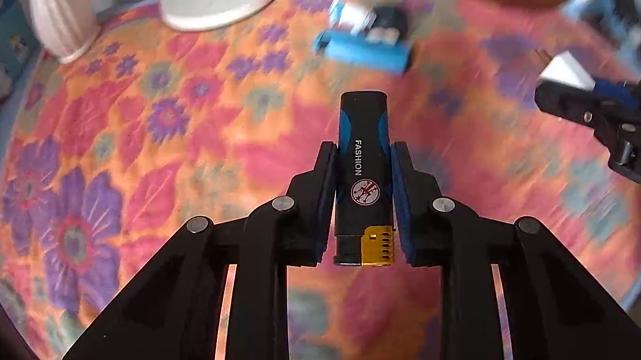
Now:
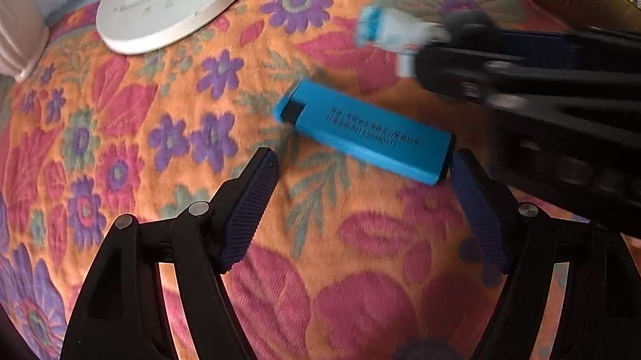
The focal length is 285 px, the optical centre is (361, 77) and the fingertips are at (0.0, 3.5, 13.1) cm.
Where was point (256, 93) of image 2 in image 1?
[300, 38]
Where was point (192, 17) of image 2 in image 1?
[247, 5]
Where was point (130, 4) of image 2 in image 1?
[194, 0]
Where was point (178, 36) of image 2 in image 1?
[237, 16]
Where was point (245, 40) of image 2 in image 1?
[286, 16]
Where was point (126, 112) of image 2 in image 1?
[203, 58]
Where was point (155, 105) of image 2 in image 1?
[229, 51]
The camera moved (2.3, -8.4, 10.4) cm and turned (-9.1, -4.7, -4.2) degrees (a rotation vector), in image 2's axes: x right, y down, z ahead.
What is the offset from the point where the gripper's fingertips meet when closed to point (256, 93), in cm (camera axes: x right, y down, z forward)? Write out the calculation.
Match in image 1: (300, 38)
Lens distortion: small
Without the rotation = (300, 38) rotated by (9.1, 4.7, 4.2) degrees = (327, -12)
Shift in y = -12 - 93 = -105 px
Pixels from centre = -12 - 77 = -89 px
Depth = (focal length * move down - pixels from centre * move ahead) / shift = (285 * (-8.4) - (-89) * 10.4) / (-105) = (-2394 - (-925.6)) / (-105) = -1468.4 / (-105) = 14.0 cm
Right of the camera ~ -5.4 cm
Down from the camera ~ 0.8 cm
Offset = (right, down, depth) - fingertips = (-5.4, 0.8, 14.0) - (0.0, 3.5, 13.1) = (-5.4, -2.7, 0.9) cm
Would closing now pinch that exact spot? no
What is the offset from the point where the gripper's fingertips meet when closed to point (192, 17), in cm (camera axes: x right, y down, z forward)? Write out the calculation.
Match in image 1: (247, 5)
Lens distortion: too large to triangulate
Depth ~ 15.5 cm
Right of the camera ~ -10.8 cm
Down from the camera ~ -3.8 cm
Offset = (right, down, depth) - fingertips = (-10.8, -3.8, 15.5) - (0.0, 3.5, 13.1) = (-10.8, -7.3, 2.4) cm
Would closing now pinch that exact spot? no
